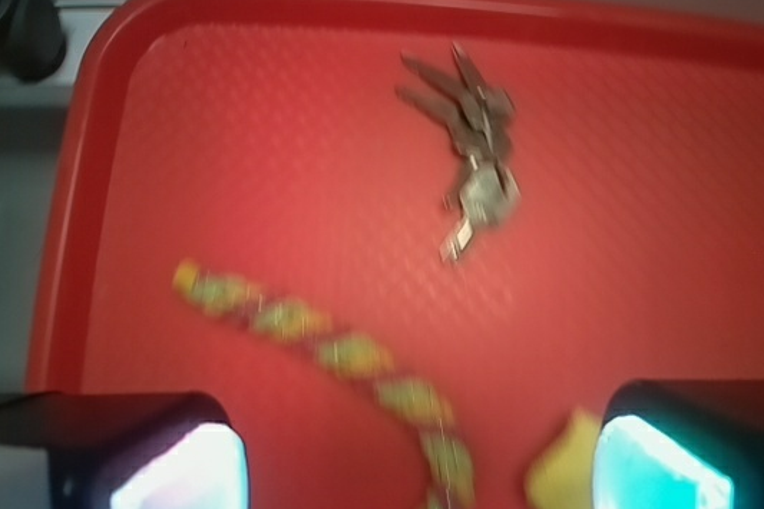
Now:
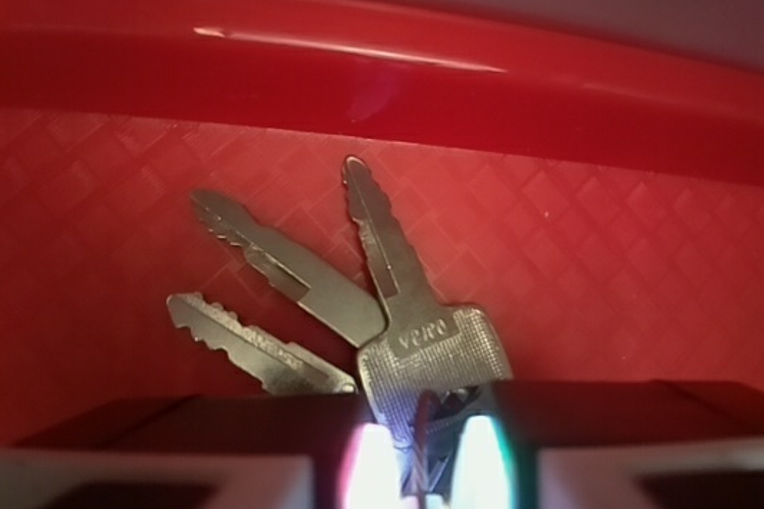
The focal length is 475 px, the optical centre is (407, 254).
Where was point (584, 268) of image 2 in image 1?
[544, 84]
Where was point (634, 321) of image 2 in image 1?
[569, 106]
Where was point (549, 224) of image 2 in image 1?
[528, 67]
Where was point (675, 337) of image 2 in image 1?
[590, 114]
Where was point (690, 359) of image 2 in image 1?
[599, 124]
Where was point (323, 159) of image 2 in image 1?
[436, 44]
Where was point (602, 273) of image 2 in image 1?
[553, 86]
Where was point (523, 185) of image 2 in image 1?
[517, 53]
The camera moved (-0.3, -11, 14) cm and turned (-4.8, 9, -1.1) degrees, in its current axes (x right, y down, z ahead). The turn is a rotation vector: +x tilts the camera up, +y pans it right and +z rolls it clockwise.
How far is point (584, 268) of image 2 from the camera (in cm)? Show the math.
In image 1: (544, 84)
Lens distortion: small
Corrected for the turn = (544, 84) rotated by (4.8, -9, 1.1) degrees = (473, 46)
Disparity in y = 46 - 268 = -222 px
Pixels from centre = 46 - 254 = -208 px
Depth = (focal length * move down - pixels from centre * move ahead) / disparity = (475 * (-11) - (-208) * 14) / (-222) = (-5225 - (-2912)) / (-222) = -2313 / (-222) = 10.4 cm
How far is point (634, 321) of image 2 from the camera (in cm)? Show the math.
In image 1: (569, 106)
Lens distortion: small
Corrected for the turn = (569, 106) rotated by (4.8, -9, 1.1) degrees = (496, 71)
Disparity in y = 71 - 321 = -250 px
Pixels from centre = 71 - 254 = -183 px
Depth = (focal length * move down - pixels from centre * move ahead) / disparity = (475 * (-11) - (-183) * 14) / (-250) = (-5225 - (-2562)) / (-250) = -2663 / (-250) = 10.7 cm
